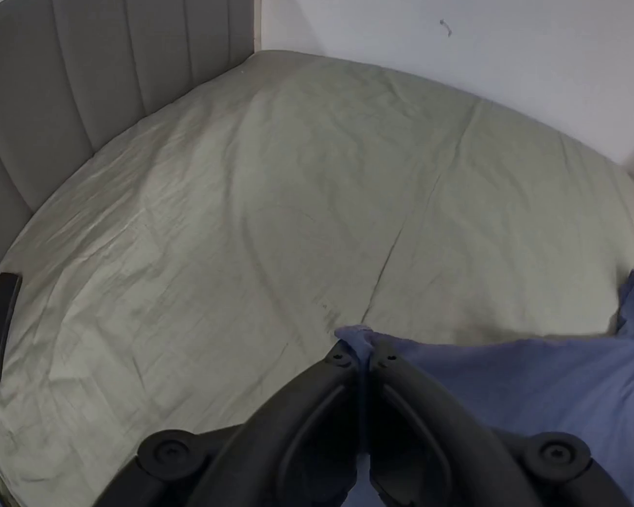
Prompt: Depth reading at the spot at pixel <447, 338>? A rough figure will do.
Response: 24 cm

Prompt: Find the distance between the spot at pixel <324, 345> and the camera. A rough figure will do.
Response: 23 cm

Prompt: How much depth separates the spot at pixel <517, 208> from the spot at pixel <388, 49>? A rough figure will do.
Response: 30 cm

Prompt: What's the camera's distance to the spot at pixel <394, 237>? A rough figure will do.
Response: 30 cm

